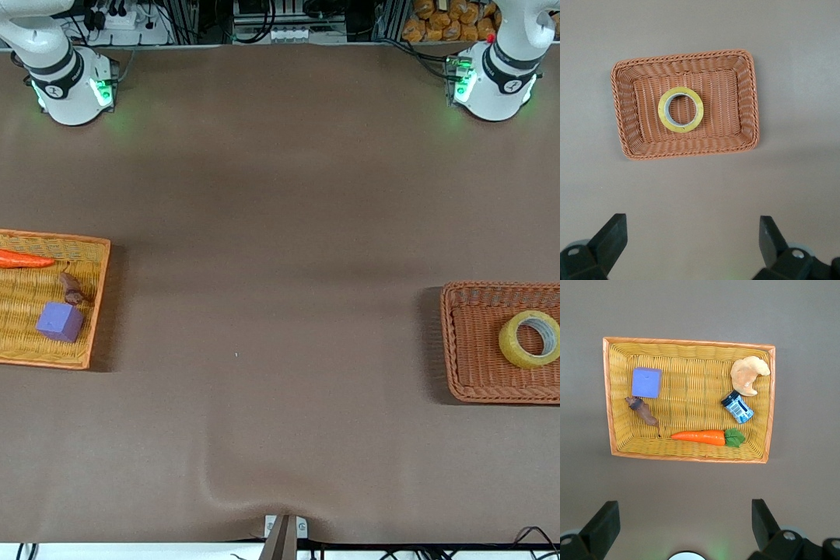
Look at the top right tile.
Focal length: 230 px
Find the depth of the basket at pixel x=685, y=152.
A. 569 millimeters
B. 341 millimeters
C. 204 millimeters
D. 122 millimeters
A. 569 millimeters
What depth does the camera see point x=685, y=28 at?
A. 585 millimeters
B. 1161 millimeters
A. 585 millimeters
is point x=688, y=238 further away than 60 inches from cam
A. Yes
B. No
B. No
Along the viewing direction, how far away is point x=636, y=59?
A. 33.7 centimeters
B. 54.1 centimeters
B. 54.1 centimeters
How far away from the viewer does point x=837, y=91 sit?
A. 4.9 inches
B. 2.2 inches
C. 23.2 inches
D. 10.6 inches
C. 23.2 inches
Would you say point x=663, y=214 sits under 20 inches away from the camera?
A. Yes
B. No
B. No
